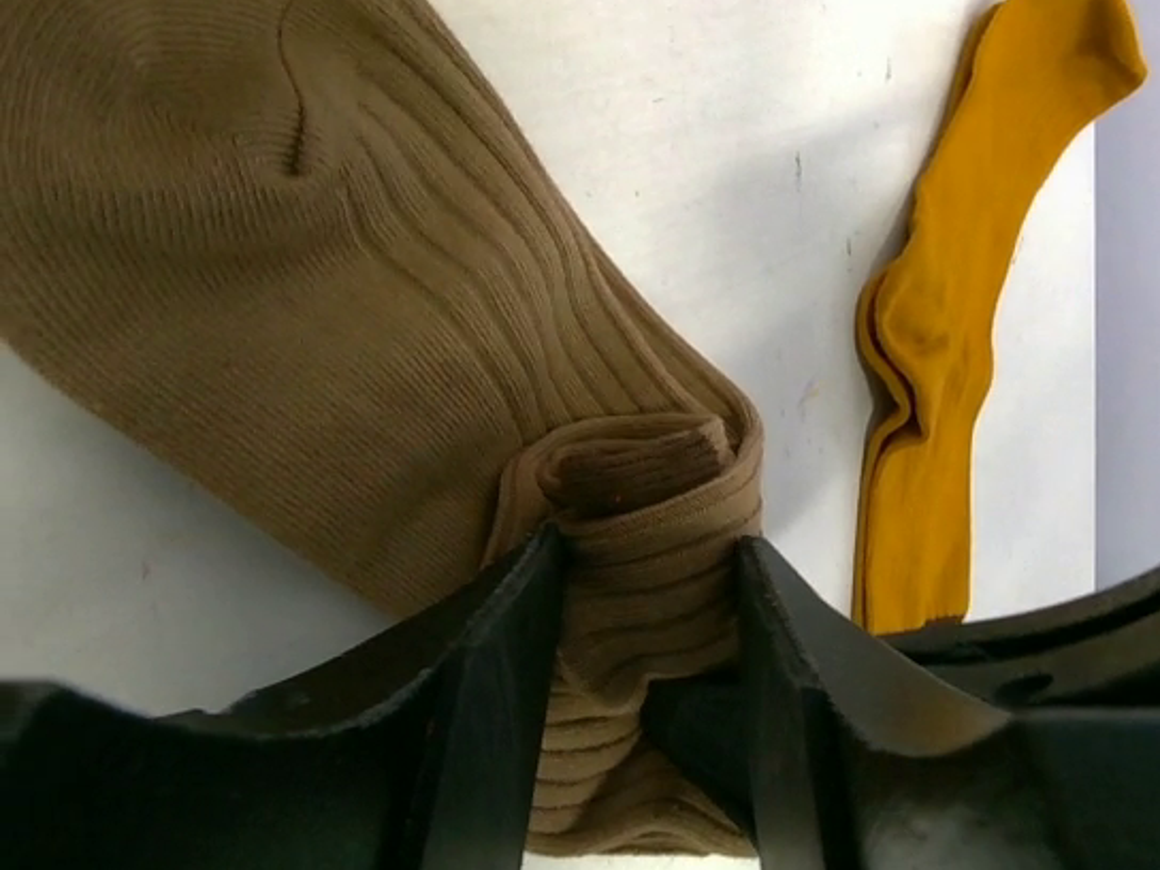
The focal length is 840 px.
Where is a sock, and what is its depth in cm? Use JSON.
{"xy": [295, 256], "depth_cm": 12.1}
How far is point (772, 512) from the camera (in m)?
0.238
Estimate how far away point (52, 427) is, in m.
0.106
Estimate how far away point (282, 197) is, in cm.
11.5
